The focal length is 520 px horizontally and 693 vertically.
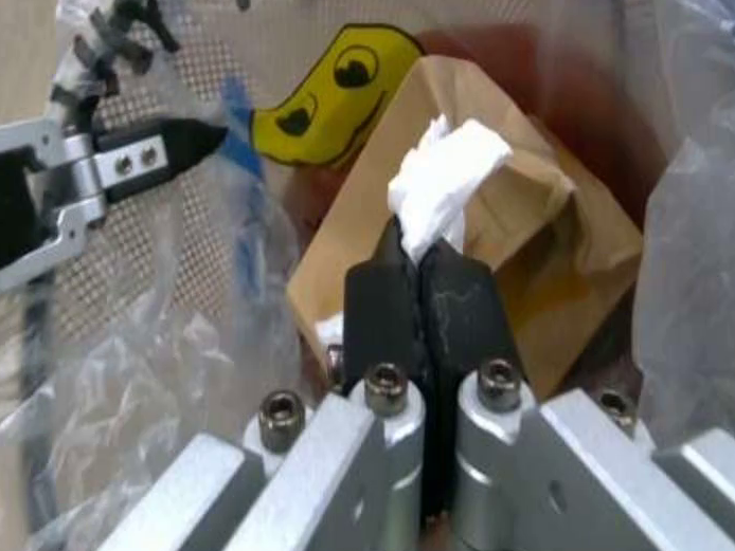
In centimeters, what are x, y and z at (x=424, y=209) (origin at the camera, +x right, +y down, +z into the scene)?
(1.4, -1.3, 12.9)

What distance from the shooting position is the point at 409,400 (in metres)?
0.090

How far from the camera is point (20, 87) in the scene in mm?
1042

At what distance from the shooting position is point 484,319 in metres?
0.107

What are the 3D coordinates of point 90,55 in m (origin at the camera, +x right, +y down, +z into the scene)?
(-0.104, -0.063, 0.191)

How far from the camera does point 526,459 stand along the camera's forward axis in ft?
0.269

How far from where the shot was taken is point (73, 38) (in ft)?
0.617

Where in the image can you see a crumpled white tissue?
(445, 173)

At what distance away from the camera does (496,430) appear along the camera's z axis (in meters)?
0.085

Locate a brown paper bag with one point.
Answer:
[532, 220]

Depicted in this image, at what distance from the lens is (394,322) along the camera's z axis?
106 mm

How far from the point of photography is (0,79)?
3.558ft
